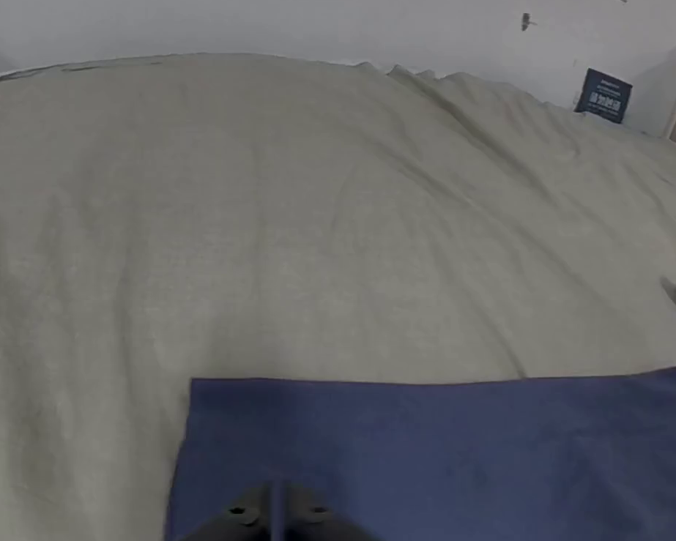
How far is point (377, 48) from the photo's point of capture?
84.7 cm

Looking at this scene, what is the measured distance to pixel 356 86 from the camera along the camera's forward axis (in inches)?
25.17

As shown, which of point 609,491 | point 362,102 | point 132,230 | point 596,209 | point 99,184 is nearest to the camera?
point 609,491

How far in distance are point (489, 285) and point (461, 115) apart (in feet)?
1.263

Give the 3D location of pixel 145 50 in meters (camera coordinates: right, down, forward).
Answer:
(-0.405, -0.499, 0.779)

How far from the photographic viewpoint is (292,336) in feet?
0.789

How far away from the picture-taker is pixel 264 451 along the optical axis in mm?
180

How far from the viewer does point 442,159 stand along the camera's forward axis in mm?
462

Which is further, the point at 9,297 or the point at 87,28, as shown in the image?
the point at 87,28

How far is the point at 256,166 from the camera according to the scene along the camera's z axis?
387 mm

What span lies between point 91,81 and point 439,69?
2.394 ft

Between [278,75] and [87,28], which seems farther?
[87,28]

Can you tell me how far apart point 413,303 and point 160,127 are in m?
0.352

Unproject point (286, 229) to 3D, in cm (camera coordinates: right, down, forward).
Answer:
(-3.9, -3.2, 31.6)

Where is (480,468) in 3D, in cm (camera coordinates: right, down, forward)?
(7.6, 9.8, 19.2)

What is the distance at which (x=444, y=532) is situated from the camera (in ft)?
0.538

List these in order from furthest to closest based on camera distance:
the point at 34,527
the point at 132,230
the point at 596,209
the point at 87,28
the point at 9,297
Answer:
the point at 87,28 > the point at 596,209 > the point at 132,230 > the point at 9,297 > the point at 34,527

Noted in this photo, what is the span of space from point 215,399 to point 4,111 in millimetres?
598

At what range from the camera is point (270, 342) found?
9.20 inches

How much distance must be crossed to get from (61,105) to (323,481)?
0.600 meters

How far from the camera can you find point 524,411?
0.225 metres

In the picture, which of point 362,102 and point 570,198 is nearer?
point 570,198

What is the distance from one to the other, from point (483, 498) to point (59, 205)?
0.372m
